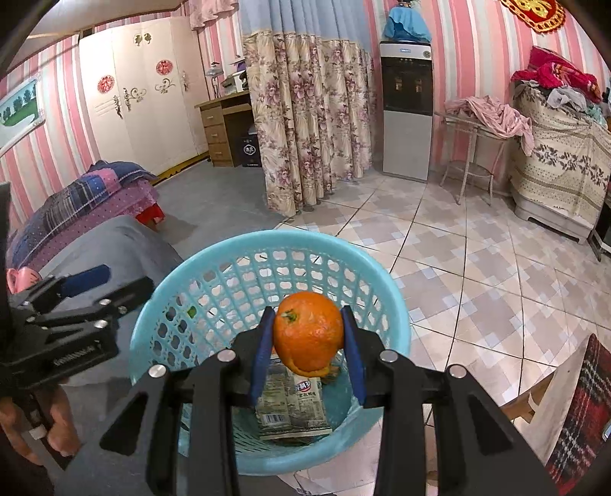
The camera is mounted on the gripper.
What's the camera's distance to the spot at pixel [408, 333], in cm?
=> about 15 cm
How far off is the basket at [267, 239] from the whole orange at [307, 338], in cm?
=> about 19 cm
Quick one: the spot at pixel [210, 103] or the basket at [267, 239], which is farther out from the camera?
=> the spot at pixel [210, 103]
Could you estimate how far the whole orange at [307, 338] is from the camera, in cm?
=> about 10 cm
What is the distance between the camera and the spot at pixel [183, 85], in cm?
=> about 207 cm
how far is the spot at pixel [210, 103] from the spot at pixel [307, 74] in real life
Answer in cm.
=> about 145 cm
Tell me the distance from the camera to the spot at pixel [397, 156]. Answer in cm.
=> about 150 cm
